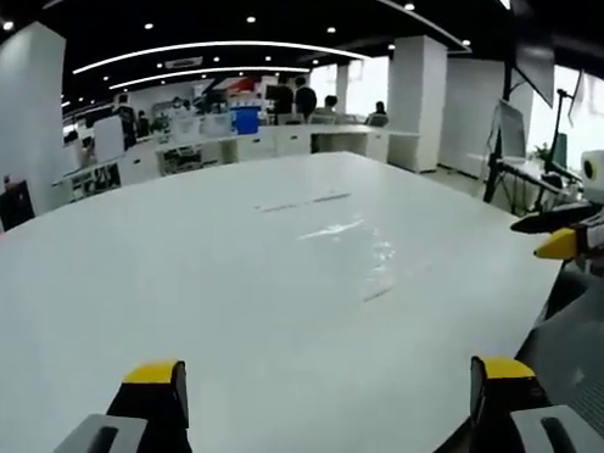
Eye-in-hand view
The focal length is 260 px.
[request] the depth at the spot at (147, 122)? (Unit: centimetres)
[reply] 474.1 centimetres
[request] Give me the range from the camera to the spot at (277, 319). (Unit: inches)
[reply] 12.4 inches
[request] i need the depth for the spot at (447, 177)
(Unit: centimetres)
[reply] 402.1 centimetres
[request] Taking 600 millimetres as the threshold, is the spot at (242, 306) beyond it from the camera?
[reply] no
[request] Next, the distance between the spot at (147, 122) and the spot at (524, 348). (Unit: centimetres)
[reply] 643.7 centimetres
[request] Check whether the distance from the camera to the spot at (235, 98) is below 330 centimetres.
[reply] no
